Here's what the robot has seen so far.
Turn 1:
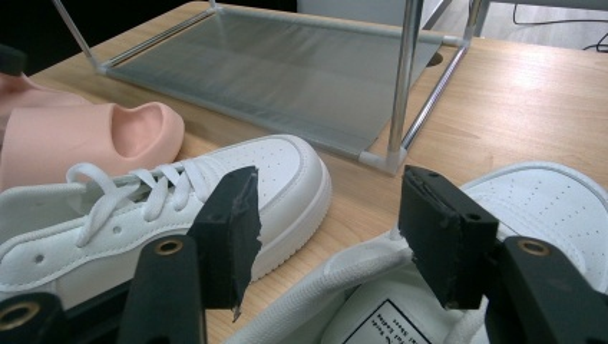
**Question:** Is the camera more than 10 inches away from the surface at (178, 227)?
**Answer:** no

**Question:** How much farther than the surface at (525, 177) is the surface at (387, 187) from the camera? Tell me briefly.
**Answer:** About 3.2 inches.

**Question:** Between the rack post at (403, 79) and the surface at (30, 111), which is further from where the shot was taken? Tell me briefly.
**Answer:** The farther one is the surface at (30, 111).

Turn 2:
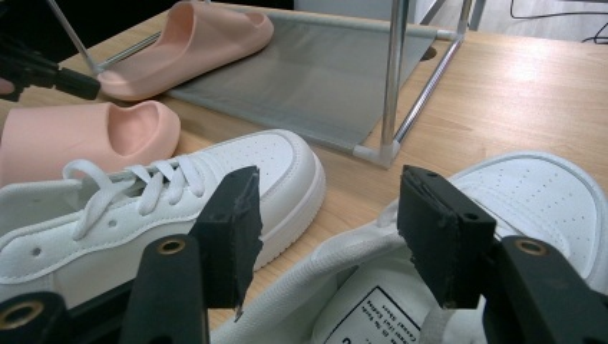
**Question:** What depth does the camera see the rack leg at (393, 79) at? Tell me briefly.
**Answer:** 8.5 inches or so.

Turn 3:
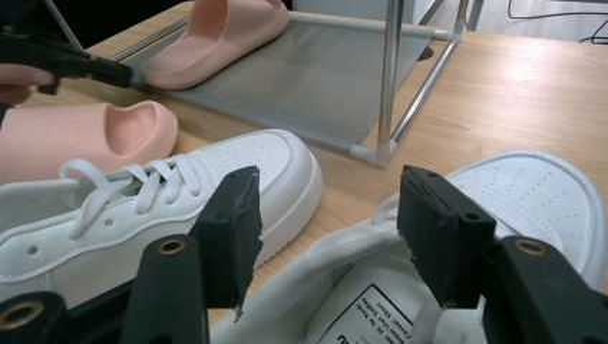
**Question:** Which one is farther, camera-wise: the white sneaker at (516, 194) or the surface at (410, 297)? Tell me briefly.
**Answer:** The white sneaker at (516, 194), by depth.

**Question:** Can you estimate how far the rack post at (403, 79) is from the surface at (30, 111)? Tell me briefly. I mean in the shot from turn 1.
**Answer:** approx 12.1 inches

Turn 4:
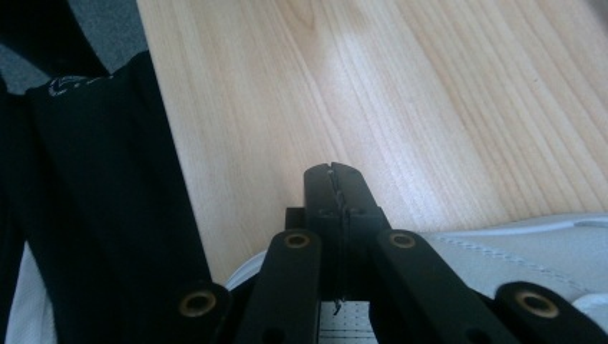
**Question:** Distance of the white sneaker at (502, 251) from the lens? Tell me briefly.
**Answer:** Close to 6.2 inches.

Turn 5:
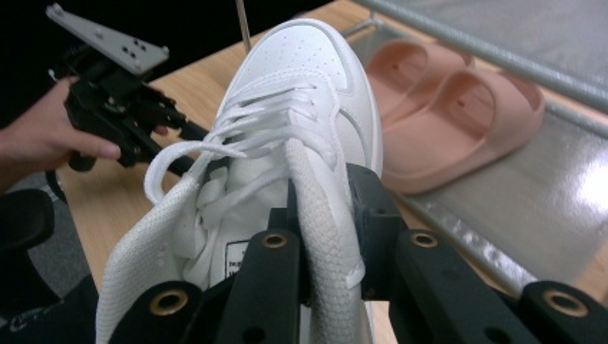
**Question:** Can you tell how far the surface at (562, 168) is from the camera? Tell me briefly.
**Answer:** Approximately 13.8 inches.

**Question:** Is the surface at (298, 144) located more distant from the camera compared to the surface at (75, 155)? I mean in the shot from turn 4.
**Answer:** no

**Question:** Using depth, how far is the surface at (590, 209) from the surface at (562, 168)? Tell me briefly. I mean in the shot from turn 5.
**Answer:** Roughly 2.1 inches in a straight line.

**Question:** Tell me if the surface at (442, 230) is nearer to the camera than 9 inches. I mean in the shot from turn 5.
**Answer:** no

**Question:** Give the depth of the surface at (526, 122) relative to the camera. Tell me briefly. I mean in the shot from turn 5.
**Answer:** Estimated at 13.6 inches.

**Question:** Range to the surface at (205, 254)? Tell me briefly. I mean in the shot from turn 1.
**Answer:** The camera is 2.8 inches from the surface at (205, 254).

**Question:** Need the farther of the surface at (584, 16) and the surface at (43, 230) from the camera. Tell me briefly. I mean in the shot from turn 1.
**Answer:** It's the surface at (584, 16).

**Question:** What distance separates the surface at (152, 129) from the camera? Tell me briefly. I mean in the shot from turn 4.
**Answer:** 9.7 inches from the camera.

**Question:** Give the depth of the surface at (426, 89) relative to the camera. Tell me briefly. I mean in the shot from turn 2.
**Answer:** Roughly 13.4 inches from the viewpoint.

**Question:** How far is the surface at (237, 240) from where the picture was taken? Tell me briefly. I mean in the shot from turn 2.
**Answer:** It's roughly 2.9 inches from the lens.

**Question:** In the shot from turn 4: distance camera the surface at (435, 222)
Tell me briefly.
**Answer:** About 6.4 inches.

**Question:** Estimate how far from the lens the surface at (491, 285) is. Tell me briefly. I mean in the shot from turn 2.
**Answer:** Maybe 2.7 inches.

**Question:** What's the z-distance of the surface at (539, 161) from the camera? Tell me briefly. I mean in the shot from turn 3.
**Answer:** I'd estimate 7.6 inches.

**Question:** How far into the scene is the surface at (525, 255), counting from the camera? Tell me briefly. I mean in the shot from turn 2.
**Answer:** I'd say 2.4 inches.

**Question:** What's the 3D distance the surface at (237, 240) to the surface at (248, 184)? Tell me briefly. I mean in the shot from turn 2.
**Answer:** Somewhere around 0.8 inches.

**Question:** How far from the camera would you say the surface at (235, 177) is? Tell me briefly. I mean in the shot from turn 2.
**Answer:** Maybe 3.8 inches.

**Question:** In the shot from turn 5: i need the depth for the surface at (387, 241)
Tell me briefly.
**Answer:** 3.0 inches or so.

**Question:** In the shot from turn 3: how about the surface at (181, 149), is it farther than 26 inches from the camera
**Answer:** no

